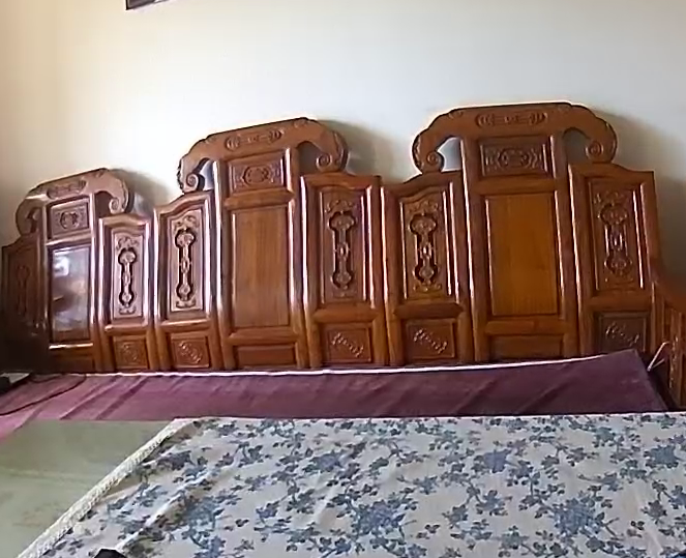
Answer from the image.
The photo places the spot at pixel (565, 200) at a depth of 1.5m.
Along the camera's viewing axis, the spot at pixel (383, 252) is 1.7m out.
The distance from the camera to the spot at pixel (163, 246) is 1.9m.
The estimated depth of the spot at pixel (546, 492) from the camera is 0.7m.
